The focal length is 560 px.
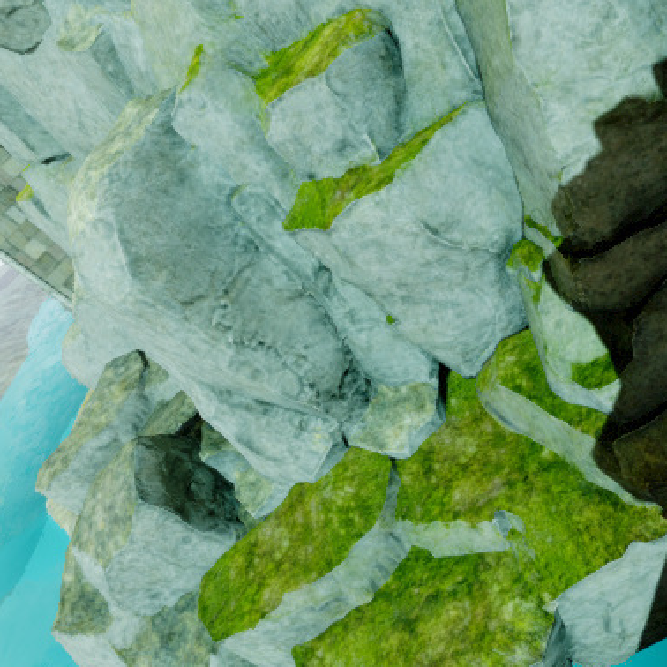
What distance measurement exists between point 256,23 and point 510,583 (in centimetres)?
691

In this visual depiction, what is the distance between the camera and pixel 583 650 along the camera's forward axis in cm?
672

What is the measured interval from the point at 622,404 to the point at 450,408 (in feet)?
9.28

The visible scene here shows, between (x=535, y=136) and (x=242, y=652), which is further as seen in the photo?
(x=242, y=652)

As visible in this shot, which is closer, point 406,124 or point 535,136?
point 535,136

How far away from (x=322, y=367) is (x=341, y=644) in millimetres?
3518

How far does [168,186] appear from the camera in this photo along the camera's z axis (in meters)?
6.78

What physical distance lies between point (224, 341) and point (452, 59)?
4.20 metres

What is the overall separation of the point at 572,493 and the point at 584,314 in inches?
81.0

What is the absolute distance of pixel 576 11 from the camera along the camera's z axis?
4.08 m

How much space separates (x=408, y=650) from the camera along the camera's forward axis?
681cm

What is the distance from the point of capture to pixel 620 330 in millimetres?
5422

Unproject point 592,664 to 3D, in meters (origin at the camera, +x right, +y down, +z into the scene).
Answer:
(3.24, 4.08, 7.12)

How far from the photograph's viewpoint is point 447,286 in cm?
650

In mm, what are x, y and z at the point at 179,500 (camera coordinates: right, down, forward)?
(-2247, 2431, 8830)

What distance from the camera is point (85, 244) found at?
649 centimetres

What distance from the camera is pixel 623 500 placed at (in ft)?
19.5

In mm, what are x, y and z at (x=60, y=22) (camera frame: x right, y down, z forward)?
(-3835, -4448, 8023)

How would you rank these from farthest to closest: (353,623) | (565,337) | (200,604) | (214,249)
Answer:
(200,604) > (353,623) > (214,249) > (565,337)

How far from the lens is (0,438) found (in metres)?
36.7

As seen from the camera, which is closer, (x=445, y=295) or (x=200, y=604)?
(x=445, y=295)

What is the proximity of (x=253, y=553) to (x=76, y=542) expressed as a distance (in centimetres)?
289

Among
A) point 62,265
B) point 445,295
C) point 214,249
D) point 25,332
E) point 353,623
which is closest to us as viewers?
point 445,295
